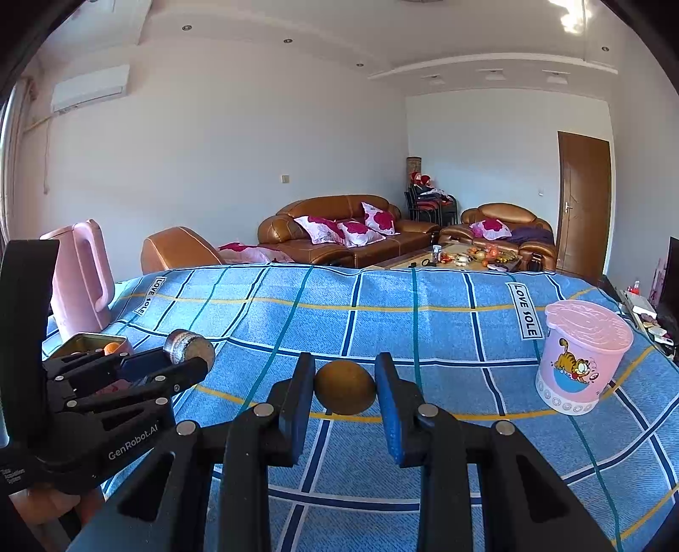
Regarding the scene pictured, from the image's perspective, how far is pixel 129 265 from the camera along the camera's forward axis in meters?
1.671

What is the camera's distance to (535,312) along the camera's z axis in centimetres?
27.5

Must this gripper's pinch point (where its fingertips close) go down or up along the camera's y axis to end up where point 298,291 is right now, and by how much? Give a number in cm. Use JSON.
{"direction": "up", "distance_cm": 3.8}

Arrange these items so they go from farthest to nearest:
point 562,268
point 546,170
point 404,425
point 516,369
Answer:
point 562,268
point 546,170
point 516,369
point 404,425

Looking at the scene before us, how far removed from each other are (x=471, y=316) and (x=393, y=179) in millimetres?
4007

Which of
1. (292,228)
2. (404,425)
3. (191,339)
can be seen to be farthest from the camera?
(292,228)

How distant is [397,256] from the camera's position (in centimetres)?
261.9

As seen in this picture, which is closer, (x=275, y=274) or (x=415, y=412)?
(x=415, y=412)

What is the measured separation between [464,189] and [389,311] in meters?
4.052

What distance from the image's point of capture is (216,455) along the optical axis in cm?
6.2

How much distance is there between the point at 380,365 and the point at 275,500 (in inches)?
4.89

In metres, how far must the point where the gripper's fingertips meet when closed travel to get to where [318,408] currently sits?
0.107

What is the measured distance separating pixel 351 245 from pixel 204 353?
2.261 meters

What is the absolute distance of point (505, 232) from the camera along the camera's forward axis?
2.652 meters

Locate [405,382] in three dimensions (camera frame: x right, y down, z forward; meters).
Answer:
(0.025, 0.035, 0.095)

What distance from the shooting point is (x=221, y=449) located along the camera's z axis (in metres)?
0.062

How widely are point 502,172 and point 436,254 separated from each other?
2.713 metres

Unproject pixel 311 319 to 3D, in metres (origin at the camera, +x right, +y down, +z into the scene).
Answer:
(-0.039, 0.035, 0.327)

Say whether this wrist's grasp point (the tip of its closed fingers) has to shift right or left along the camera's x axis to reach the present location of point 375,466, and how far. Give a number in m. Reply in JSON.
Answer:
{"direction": "right", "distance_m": 0.022}

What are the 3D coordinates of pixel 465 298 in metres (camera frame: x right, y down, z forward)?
(0.159, 0.008, 0.311)

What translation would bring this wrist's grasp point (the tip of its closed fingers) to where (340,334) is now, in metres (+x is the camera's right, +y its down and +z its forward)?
(-0.003, 0.014, 0.177)

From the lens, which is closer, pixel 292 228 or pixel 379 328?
pixel 379 328

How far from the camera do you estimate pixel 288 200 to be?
2688 mm

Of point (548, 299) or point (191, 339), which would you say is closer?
point (191, 339)

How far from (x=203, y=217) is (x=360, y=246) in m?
1.502

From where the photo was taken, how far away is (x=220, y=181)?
211.0 centimetres

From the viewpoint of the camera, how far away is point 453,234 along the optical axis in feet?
9.816
